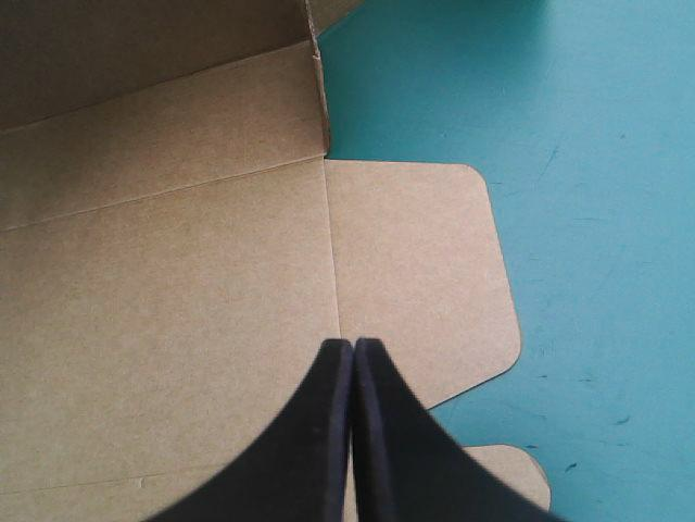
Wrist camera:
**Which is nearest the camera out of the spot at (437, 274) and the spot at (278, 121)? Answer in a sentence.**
It looks like the spot at (437, 274) is nearer.

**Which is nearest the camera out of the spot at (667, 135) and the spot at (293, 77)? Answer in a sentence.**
It looks like the spot at (667, 135) is nearer.

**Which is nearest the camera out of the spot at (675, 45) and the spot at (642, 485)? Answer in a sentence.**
It looks like the spot at (642, 485) is nearer.

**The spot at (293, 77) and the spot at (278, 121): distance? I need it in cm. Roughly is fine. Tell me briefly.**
Approximately 3 centimeters.

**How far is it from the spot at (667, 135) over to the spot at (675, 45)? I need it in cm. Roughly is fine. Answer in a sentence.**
My estimate is 6 centimeters.

